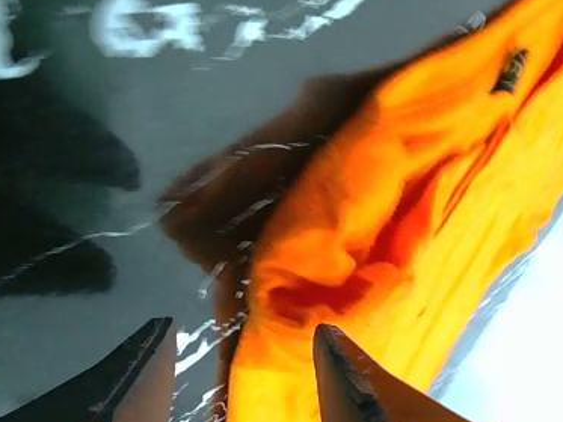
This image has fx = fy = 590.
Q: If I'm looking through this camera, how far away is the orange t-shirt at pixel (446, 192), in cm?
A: Approximately 22.8 centimetres.
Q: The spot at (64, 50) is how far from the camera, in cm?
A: Approximately 9.6 centimetres.
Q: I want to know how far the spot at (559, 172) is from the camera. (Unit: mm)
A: Approximately 454 millimetres.
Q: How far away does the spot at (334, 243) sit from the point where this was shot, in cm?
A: Approximately 16.6 centimetres.
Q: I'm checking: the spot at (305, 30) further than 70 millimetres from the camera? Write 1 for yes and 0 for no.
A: 1
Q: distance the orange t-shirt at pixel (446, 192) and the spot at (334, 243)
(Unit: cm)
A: Approximately 8.0 centimetres.
